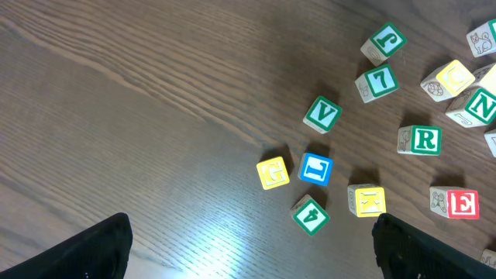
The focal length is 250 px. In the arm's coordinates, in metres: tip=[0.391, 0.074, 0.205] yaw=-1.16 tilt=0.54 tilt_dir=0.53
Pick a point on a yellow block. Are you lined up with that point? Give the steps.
Yellow block: at (271, 167)
Going straight down, the gripper lands at: (260, 183)
Error right in the image ≈ 0.013 m
Error up in the image ≈ 0.017 m
Image right, in the arm's axes = (cos(yaw), sin(yaw)) = (cos(-1.16), sin(-1.16)) = (0.399, -0.917)
Image up, in the arm's axes = (-sin(yaw), cos(yaw)) = (0.917, 0.399)
Move = error right × image right + error up × image up = 0.013 × (0.399, -0.917) + 0.017 × (0.917, 0.399) = (0.021, -0.005) m
Target = tip + move = (0.391, 0.074) + (0.021, -0.005) = (0.412, 0.069) m
Length of the move = √(0.021² + (-0.005)²) = 0.022 m
Lined up (within 0.02 m)? 0.022 ≥ 0.02, so no
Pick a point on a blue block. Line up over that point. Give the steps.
Blue block: at (315, 167)
Going straight down, the gripper lands at: (260, 183)
Error right in the image ≈ 0.060 m
Error up in the image ≈ 0.018 m
Image right, in the arm's axes = (cos(yaw), sin(yaw)) = (cos(-1.16), sin(-1.16)) = (0.399, -0.917)
Image up, in the arm's axes = (-sin(yaw), cos(yaw)) = (0.917, 0.399)
Move = error right × image right + error up × image up = 0.060 × (0.399, -0.917) + 0.018 × (0.917, 0.399) = (0.040, -0.048) m
Target = tip + move = (0.391, 0.074) + (0.040, -0.048) = (0.431, 0.026) m
Length of the move = √(0.040² + (-0.048)²) = 0.062 m
Already lined up (within 0.02 m)? 0.062 ≥ 0.02, so no
